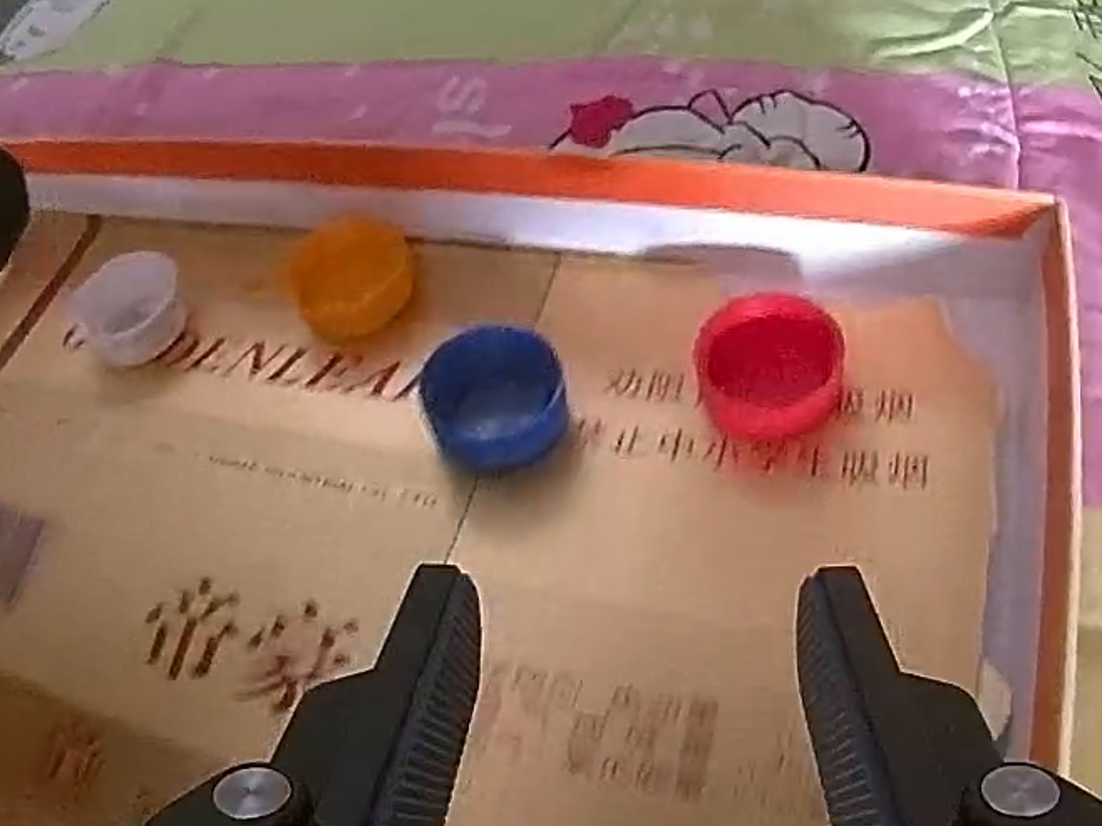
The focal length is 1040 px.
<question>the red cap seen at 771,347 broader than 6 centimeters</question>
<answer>no</answer>
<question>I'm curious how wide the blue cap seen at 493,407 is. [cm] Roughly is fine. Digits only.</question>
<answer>3</answer>
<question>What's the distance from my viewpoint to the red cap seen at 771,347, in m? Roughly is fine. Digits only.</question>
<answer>0.21</answer>
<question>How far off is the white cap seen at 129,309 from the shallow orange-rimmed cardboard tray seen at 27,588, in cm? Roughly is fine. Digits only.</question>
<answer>8</answer>
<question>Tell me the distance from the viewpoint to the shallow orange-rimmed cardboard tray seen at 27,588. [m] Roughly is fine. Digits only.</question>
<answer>0.20</answer>
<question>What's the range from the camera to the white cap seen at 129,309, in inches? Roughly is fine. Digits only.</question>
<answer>9</answer>
